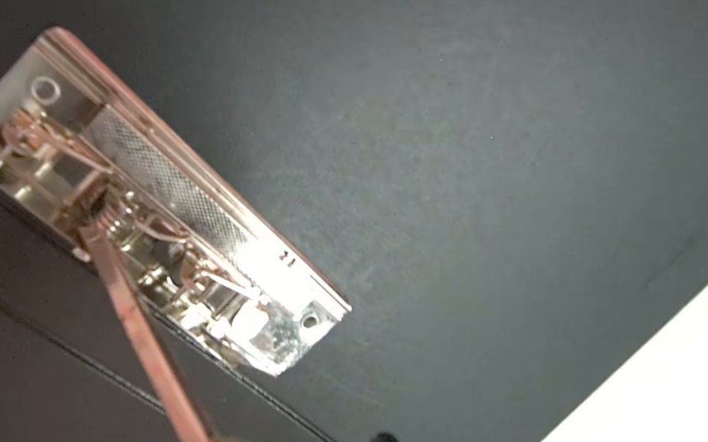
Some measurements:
the point at x=345, y=304 camera distance (centimeters) ... 14.8
the point at x=496, y=354 distance from the point at x=469, y=50 (centimeters) ... 9.6
the point at x=353, y=90 depth (from camera) (centimeters) ... 12.3
camera-to-point at x=131, y=182 distance (centimeters) ... 11.0
the point at x=469, y=50 observed depth (centimeters) ... 13.1
the point at x=496, y=354 depth value (centimeters) ... 18.1
the point at x=206, y=249 depth from viewpoint (centimeters) ... 12.4
